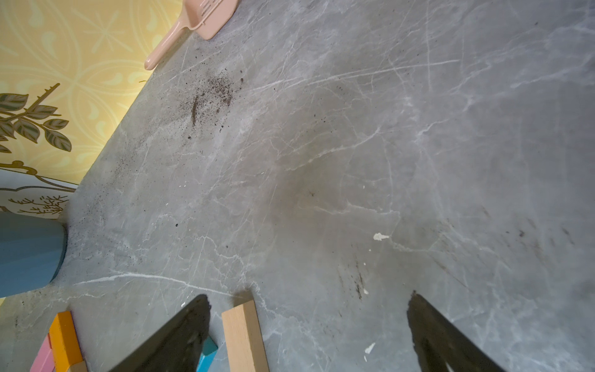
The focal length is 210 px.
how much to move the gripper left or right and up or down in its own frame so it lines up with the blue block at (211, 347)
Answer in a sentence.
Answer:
In the tool frame, pointing the fingers straight at the blue block at (211, 347) calls for a shift of 8.5 centimeters left and 11.8 centimeters down.
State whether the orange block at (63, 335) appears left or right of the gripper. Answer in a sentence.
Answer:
In the photo, the orange block at (63, 335) is found to the left of the gripper.
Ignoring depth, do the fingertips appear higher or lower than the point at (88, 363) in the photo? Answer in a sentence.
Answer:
In the photo, the fingertips appear higher than the point at (88, 363).
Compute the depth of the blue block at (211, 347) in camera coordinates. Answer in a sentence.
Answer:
The camera sees the blue block at (211, 347) at a depth of 18.9 centimeters.
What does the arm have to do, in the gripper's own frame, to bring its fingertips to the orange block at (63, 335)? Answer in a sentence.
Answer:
The fingertips will meet the orange block at (63, 335) after a gripper-frame move of 33.4 centimeters left, 20.9 centimeters down and 10.7 centimeters forward.
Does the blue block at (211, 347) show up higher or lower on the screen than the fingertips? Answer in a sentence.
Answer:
The blue block at (211, 347) is lower in the camera image.
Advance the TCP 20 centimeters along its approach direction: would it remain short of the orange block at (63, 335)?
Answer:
no
